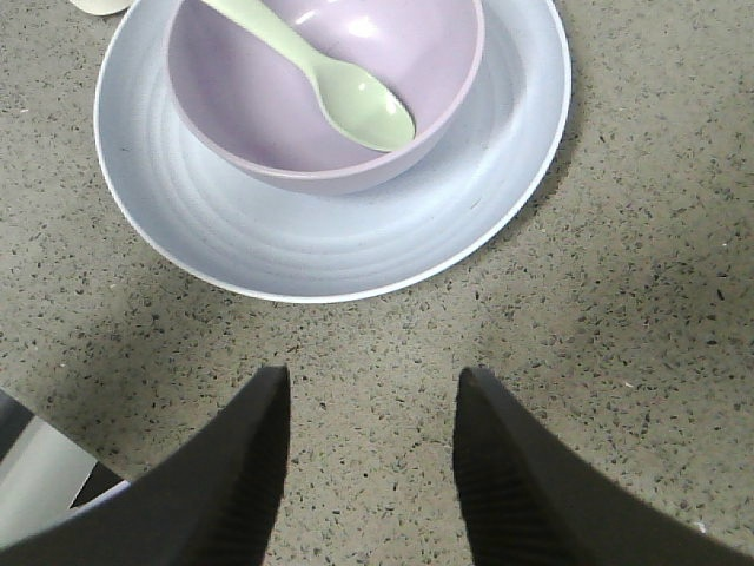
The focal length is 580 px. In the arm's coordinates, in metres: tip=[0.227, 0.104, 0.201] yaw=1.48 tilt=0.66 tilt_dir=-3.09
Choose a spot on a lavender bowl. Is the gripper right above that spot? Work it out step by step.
Lavender bowl: at (247, 103)
Where the gripper would land: (404, 423)
Gap right in the picture ≈ -0.072 m
Gap up in the picture ≈ 0.145 m
Picture right, in the arm's axes = (cos(yaw), sin(yaw)) = (cos(1.48), sin(1.48)) = (0.091, 0.996)
Picture up, in the arm's axes = (-sin(yaw), cos(yaw)) = (-0.996, 0.091)
Move = gap right · picture right + gap up · picture up = -0.072 · (0.091, 0.996) + 0.145 · (-0.996, 0.091) = (-0.151, -0.059) m
New position = tip + move = (0.227, 0.104) + (-0.151, -0.059) = (0.076, 0.045) m
Length of the move = √((-0.151)² + (-0.059)²) = 0.162 m
Lined up (within 0.02 m)? 0.162 ≥ 0.02, so no
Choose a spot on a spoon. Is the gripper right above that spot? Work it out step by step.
Spoon: at (359, 106)
Where the gripper would land: (404, 423)
Gap right in the picture ≈ -0.020 m
Gap up in the picture ≈ 0.146 m
Picture right, in the arm's axes = (cos(yaw), sin(yaw)) = (cos(1.48), sin(1.48)) = (0.091, 0.996)
Picture up, in the arm's axes = (-sin(yaw), cos(yaw)) = (-0.996, 0.091)
Move = gap right · picture right + gap up · picture up = -0.020 · (0.091, 0.996) + 0.146 · (-0.996, 0.091) = (-0.147, -0.007) m
New position = tip + move = (0.227, 0.104) + (-0.147, -0.007) = (0.080, 0.097) m
Length of the move = √((-0.147)² + (-0.007)²) = 0.147 m
Lined up (within 0.02 m)? 0.147 ≥ 0.02, so no
